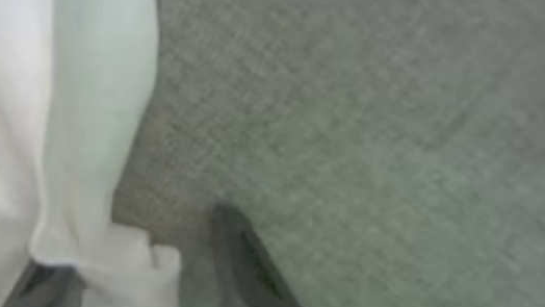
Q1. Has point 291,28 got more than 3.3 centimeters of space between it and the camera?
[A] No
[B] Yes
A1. [B]

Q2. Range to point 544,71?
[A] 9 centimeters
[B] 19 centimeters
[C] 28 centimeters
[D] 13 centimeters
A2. [A]

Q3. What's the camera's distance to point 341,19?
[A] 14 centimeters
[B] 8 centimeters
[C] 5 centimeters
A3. [B]

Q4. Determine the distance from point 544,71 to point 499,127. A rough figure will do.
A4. 1 centimeter

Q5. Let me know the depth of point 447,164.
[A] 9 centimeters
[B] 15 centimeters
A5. [A]

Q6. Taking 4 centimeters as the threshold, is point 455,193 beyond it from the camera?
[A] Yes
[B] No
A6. [A]

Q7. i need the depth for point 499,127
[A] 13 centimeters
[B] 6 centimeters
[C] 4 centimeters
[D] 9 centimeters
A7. [D]

